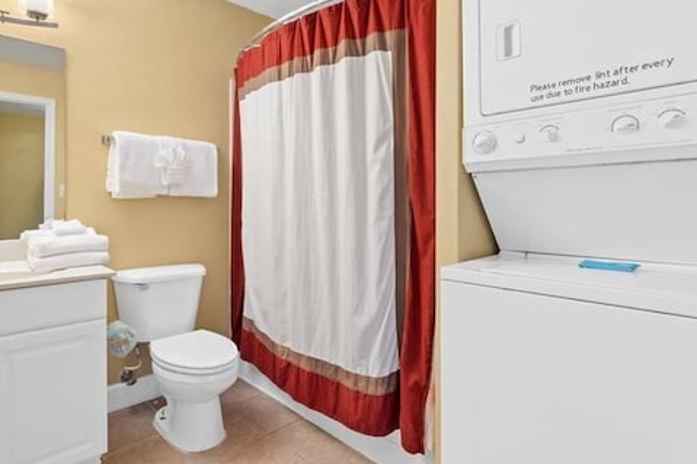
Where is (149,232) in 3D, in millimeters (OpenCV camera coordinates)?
(-1134, -3, 2137)

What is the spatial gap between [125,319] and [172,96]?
4.17 ft

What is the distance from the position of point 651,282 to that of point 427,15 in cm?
110

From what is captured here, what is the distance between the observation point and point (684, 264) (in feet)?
3.26

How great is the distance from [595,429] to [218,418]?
1556 mm

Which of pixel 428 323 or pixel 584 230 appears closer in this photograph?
pixel 584 230

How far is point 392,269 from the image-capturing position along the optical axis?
64.1 inches

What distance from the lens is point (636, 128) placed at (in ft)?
2.91

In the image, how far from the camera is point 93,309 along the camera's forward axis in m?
1.51

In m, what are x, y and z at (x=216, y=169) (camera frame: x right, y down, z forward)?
(-0.82, -0.39, 2.33)

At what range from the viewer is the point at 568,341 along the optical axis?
871 mm

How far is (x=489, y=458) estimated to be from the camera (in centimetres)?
101

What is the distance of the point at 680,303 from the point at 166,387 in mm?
1770

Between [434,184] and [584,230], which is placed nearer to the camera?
[584,230]

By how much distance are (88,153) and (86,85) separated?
1.15ft

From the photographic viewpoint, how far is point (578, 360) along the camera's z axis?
2.82 ft

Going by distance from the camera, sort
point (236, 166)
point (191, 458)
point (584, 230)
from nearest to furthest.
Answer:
point (584, 230)
point (191, 458)
point (236, 166)

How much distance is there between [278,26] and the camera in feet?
6.42

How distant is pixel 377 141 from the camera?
5.22ft

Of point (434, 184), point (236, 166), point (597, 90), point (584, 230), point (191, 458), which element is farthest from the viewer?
point (236, 166)

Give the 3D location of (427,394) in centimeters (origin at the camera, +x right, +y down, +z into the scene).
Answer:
(28, 59, 154)

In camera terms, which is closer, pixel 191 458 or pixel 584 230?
pixel 584 230

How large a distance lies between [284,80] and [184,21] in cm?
87
